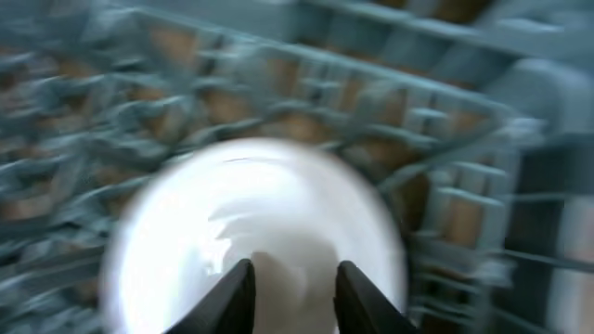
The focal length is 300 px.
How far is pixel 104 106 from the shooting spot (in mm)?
205

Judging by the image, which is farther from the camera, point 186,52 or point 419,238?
point 186,52

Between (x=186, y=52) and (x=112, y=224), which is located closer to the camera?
(x=112, y=224)

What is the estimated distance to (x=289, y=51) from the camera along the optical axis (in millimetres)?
213

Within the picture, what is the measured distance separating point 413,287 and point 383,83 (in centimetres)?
13.5

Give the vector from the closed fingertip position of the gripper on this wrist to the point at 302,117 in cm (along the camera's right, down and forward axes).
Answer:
(0.5, -6.8, 11.2)

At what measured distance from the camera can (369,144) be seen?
0.20 meters

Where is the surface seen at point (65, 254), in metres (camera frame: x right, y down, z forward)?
(-0.143, 0.055, 0.186)

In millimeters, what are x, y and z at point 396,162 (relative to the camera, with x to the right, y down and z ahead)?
(68, -2, 201)

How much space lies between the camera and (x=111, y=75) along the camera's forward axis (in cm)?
20.9

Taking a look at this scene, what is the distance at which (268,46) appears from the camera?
0.699ft

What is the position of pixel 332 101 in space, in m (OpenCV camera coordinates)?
(0.026, -0.044, 0.208)

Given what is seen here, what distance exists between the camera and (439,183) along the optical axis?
0.651ft

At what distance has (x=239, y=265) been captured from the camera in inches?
3.44

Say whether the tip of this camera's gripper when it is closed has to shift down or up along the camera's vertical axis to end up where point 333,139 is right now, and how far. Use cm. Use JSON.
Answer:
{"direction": "up", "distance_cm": 5.3}

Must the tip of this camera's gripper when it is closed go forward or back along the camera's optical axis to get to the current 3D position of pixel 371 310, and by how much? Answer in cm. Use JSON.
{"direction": "back", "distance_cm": 3.2}

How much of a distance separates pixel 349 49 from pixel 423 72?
55 millimetres

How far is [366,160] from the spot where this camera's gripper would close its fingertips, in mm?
123

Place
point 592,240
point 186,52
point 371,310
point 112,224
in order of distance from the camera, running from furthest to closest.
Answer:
point 186,52, point 112,224, point 592,240, point 371,310

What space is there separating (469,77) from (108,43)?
0.830 ft

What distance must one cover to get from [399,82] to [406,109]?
0.02m

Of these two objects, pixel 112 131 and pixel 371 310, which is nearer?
pixel 371 310

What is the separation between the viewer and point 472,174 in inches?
7.83

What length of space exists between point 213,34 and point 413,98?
5.82 inches

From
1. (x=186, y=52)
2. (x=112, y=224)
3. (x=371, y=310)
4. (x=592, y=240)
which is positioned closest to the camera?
(x=371, y=310)

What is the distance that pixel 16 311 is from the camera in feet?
0.60

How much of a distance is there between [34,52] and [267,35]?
16.4cm
